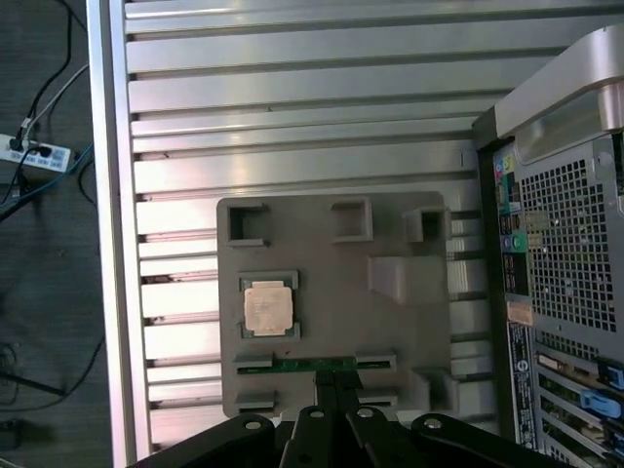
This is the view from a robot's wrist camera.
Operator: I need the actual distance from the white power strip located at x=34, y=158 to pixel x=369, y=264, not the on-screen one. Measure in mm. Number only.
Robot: 1229
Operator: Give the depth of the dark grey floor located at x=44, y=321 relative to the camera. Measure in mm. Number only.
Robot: 1171
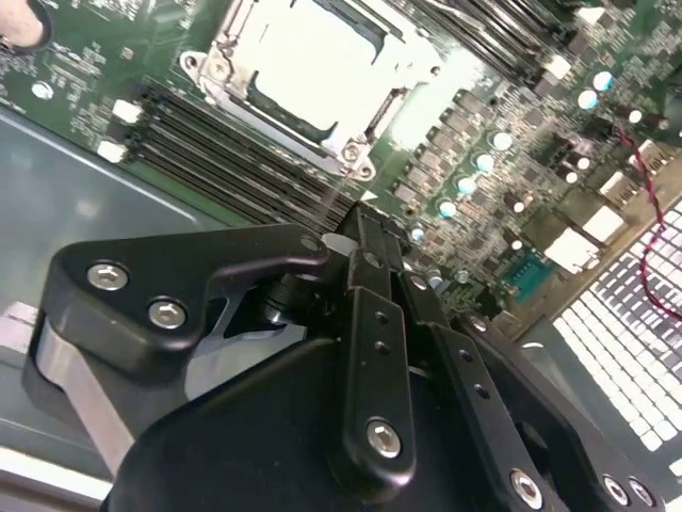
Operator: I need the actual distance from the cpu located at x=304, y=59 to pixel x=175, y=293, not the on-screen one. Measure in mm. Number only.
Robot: 140
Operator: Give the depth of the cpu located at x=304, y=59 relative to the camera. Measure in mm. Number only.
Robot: 182
